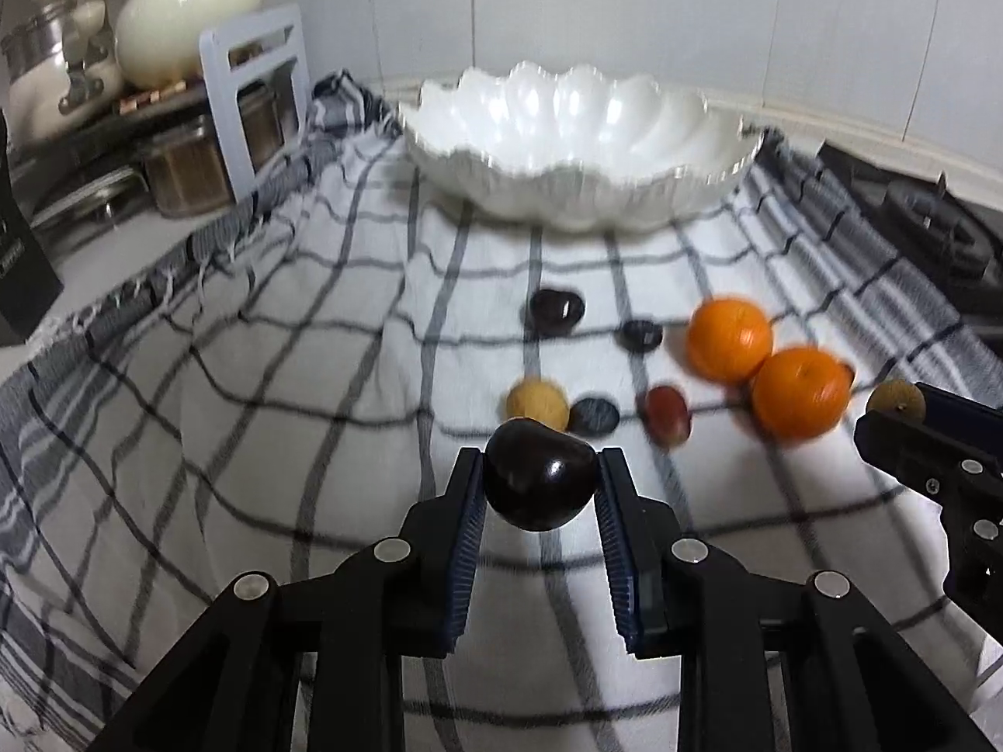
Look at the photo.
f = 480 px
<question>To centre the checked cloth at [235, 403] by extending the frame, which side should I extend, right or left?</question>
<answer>Left</answer>
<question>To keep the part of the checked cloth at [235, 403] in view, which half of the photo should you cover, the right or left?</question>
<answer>Right</answer>
